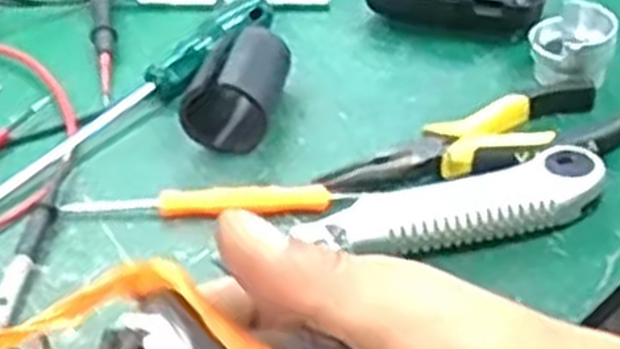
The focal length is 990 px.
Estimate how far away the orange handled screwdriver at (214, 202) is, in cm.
46.3
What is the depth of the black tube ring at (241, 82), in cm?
50.3
